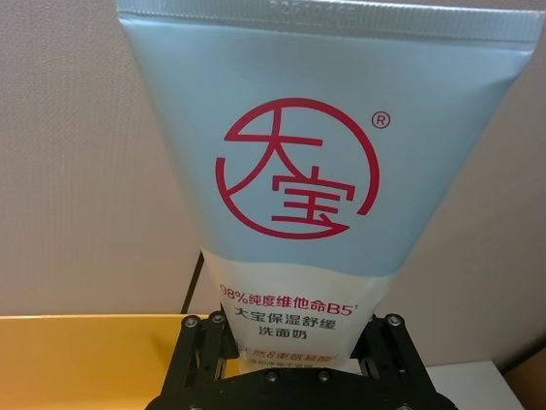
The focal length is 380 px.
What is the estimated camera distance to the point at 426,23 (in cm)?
6.1

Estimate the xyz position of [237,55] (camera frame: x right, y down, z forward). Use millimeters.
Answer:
(-6, -25, 65)

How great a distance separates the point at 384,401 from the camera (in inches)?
4.33

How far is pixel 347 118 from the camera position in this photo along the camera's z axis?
0.070m

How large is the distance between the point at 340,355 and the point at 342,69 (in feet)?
0.319

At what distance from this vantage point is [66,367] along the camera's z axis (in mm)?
251

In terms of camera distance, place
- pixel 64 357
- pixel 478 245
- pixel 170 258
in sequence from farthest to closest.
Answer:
pixel 478 245 → pixel 64 357 → pixel 170 258

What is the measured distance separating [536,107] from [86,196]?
235 mm

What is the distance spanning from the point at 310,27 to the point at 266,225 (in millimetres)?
43

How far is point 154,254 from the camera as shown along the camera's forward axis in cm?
21.2

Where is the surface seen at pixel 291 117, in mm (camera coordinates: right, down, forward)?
(3, -16, 71)

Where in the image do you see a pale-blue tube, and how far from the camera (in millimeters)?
(313,166), 77 millimeters

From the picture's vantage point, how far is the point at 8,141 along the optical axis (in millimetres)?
149

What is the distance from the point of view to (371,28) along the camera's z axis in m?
0.062

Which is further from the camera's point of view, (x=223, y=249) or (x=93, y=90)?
(x=93, y=90)

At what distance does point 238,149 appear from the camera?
76 millimetres

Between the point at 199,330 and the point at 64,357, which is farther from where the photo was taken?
the point at 64,357

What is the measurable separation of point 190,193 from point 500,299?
0.386 metres
